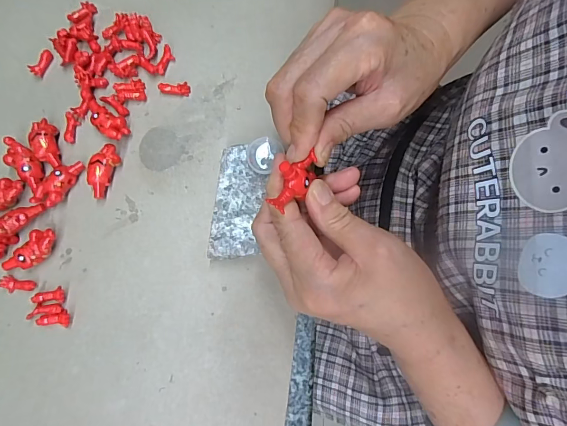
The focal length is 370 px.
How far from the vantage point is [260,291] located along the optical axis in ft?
0.89

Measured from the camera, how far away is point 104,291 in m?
0.27

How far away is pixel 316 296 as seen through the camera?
19.2 cm

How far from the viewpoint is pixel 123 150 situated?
0.29m

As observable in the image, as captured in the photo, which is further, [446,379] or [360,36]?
[446,379]

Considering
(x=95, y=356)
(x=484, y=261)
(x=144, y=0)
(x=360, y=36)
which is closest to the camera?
(x=360, y=36)

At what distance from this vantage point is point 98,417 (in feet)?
0.82

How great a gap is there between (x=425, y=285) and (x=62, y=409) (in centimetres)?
25.1

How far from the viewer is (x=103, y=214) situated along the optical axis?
0.28 m

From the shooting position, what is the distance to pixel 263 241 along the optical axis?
0.22 metres

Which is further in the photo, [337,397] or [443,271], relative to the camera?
[337,397]

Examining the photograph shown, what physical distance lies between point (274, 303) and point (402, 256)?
10.7cm

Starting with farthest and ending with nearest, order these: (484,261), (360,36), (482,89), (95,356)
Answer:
1. (95,356)
2. (482,89)
3. (484,261)
4. (360,36)

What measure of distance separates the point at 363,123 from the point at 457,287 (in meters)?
0.12

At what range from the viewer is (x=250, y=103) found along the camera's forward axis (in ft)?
0.97

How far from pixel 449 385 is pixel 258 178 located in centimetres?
17.6

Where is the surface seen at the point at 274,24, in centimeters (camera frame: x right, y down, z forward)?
(-0.7, -16.0, 31.6)

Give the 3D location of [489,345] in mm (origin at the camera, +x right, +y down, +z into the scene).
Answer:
(115, 74, 208)

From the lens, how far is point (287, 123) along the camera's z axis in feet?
0.68

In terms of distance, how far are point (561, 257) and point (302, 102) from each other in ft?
0.49

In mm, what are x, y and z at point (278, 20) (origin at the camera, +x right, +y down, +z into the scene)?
(-4, -164, 317)

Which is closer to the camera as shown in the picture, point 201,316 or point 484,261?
point 484,261

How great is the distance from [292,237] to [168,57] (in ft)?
0.63
